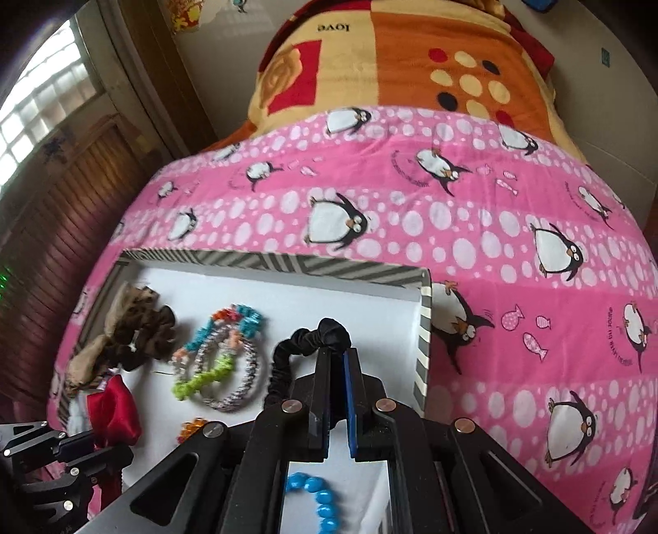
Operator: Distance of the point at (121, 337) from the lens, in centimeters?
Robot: Roughly 16.6 cm.
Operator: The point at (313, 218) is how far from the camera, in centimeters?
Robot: Roughly 21.0 cm.
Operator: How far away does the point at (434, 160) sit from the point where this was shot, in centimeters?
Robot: Roughly 20.1 cm.
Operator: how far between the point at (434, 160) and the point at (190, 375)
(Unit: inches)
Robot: Roughly 10.9 in.
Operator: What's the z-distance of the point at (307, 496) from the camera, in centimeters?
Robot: Roughly 11.0 cm.
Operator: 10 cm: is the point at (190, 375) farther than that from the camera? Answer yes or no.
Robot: Yes.
